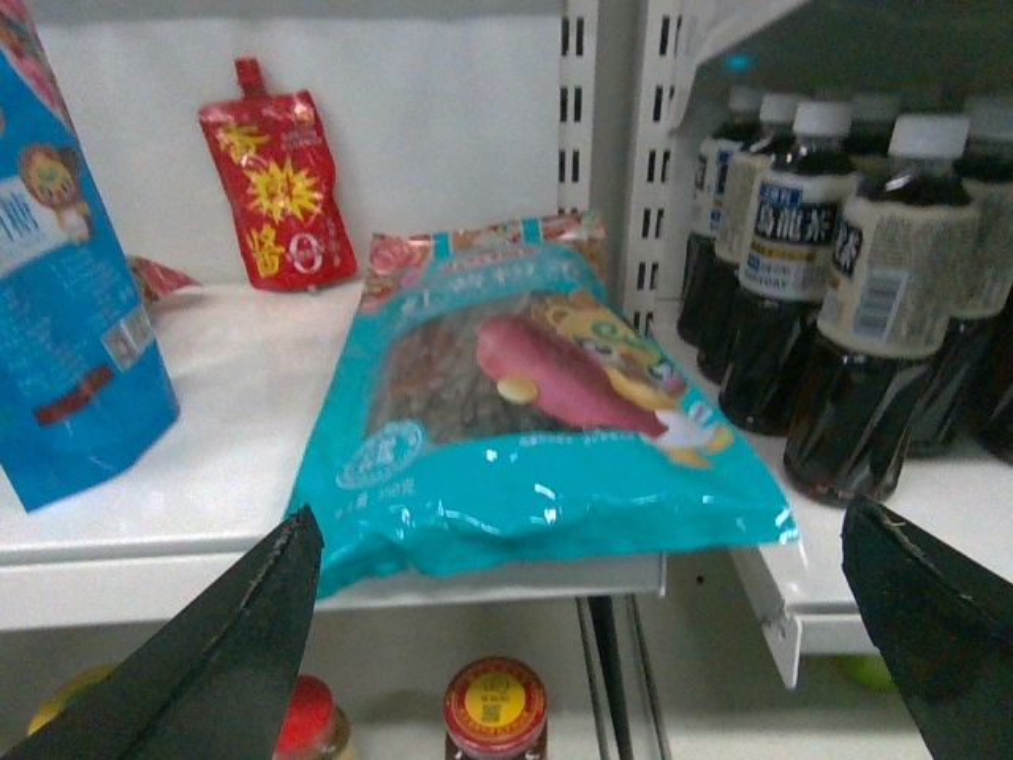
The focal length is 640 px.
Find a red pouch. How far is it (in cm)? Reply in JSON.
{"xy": [277, 200], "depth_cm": 51.8}
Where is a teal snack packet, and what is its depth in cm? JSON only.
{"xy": [523, 412], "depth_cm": 29.1}
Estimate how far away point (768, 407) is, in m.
0.43
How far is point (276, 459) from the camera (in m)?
0.33
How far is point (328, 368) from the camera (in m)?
0.43
